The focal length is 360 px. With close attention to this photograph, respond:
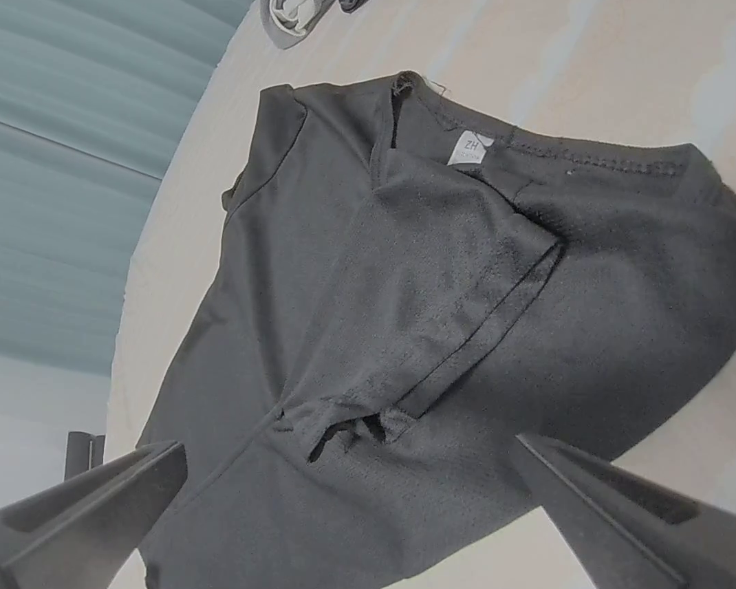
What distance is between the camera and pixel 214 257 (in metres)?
0.414

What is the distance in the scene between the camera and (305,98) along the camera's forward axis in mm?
271

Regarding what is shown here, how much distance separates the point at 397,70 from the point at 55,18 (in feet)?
5.555

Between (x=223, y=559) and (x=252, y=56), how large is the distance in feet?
2.625

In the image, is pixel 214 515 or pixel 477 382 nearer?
pixel 477 382

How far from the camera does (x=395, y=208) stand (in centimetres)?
16.9

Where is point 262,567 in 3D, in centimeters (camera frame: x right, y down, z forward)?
(-6.5, 17.9, 19.4)

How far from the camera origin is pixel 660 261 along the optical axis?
9.1 centimetres

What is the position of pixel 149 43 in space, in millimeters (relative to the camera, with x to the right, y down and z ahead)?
(-902, -1043, 1109)

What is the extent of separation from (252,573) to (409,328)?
0.673 feet

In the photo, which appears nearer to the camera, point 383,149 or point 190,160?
point 383,149

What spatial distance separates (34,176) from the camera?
120.0 cm

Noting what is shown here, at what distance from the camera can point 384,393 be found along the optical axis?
0.150 metres

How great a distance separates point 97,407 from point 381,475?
272.0cm

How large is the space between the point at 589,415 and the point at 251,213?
0.294 meters

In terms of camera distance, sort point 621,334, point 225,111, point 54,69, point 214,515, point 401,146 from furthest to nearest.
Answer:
point 54,69
point 225,111
point 214,515
point 401,146
point 621,334

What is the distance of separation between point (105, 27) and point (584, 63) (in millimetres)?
1737

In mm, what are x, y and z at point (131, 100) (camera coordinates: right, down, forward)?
(-1035, -844, 1226)

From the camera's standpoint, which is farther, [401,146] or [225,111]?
[225,111]

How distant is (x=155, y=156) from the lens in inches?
56.80

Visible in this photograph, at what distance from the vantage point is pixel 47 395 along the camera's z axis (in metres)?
1.792

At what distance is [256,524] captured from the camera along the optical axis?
0.208 meters

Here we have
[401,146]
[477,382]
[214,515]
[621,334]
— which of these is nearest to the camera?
[621,334]
